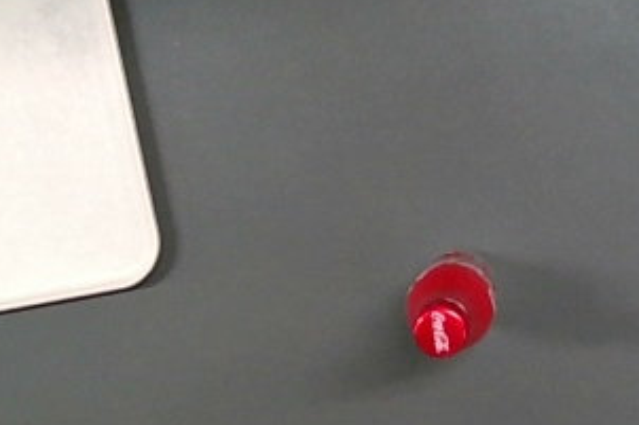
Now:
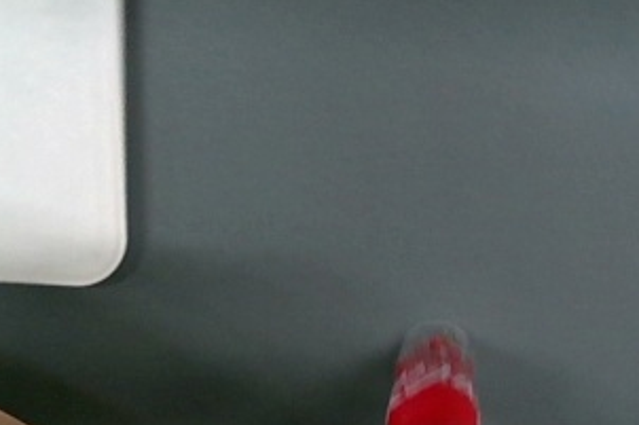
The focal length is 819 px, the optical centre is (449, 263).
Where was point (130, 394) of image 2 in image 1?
[190, 381]
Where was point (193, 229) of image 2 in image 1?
[215, 213]
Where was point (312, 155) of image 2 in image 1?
[304, 120]
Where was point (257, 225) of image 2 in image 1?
[270, 195]
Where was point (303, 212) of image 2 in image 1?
[308, 174]
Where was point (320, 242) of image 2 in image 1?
[329, 197]
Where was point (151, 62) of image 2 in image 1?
[150, 74]
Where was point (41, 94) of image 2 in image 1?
[65, 125]
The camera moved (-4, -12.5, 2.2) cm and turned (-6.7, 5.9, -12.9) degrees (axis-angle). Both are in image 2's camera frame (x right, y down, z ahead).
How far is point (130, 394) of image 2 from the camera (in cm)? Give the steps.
In image 1: (190, 381)
Lens distortion: small
With the camera's turn undone = (190, 381) rotated by (6.7, -5.9, 12.9) degrees = (86, 216)
Shift in y = 216 - 394 = -178 px
Pixels from centre = 216 - 263 = -47 px
Depth = (focal length * move down - pixels from centre * move ahead) / shift = (819 * (-12.5) - (-47) * 2.2) / (-178) = (-10237.5 - (-103.4)) / (-178) = -10134.1 / (-178) = 56.9 cm
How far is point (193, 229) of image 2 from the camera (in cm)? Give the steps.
In image 1: (215, 213)
Lens distortion: small
With the camera's turn undone = (215, 213) rotated by (6.7, -5.9, 12.9) degrees = (145, 49)
Shift in y = 49 - 229 = -180 px
Pixels from centre = 49 - 263 = -214 px
Depth = (focal length * move down - pixels from centre * move ahead) / shift = (819 * (-12.5) - (-214) * 2.2) / (-180) = (-10237.5 - (-470.8)) / (-180) = -9766.7 / (-180) = 54.3 cm
